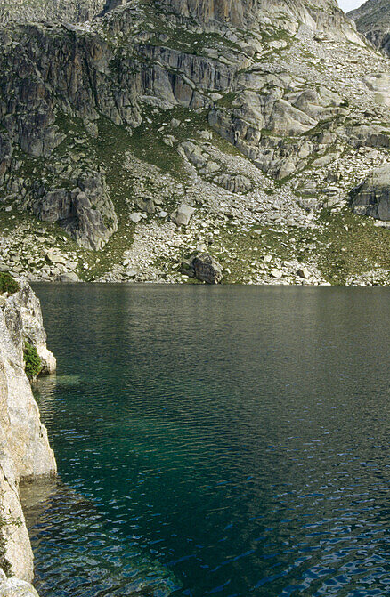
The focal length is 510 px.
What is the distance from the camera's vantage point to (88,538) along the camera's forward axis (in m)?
20.7

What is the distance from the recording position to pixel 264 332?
228 feet

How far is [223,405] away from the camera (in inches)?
1535

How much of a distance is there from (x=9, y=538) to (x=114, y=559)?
5.10 meters

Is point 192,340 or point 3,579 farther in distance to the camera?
point 192,340

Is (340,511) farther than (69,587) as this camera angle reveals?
Yes

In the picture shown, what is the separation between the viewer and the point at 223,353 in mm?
56297

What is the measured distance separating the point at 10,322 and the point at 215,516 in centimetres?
1740

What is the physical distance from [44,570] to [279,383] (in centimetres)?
2968

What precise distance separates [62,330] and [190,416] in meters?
36.6

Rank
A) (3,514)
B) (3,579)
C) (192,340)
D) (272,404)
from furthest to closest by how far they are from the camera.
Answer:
(192,340) → (272,404) → (3,514) → (3,579)

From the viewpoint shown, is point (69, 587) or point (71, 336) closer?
point (69, 587)

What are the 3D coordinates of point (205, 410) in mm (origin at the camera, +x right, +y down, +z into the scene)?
(641, 8127, 37611)

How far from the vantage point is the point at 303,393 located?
42.4 m

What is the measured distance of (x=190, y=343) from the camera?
6104 cm

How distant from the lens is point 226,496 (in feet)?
81.9

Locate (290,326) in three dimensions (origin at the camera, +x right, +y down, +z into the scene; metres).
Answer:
(13.26, 4.06, 74.14)

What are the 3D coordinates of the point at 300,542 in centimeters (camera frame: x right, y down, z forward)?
(408, 963, 2113)

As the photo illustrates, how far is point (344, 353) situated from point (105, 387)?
91.6ft

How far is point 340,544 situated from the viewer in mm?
21080

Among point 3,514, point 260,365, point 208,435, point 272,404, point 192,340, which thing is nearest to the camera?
point 3,514

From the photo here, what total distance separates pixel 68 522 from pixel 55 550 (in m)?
2.36

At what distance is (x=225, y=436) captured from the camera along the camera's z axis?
33.0 m
